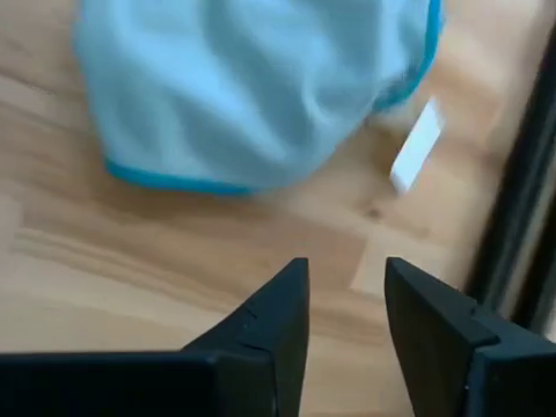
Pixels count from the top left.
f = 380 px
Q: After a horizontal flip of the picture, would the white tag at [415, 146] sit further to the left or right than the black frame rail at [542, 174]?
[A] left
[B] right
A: [B] right
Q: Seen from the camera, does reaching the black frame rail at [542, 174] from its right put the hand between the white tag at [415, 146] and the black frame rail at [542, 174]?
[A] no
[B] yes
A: [A] no
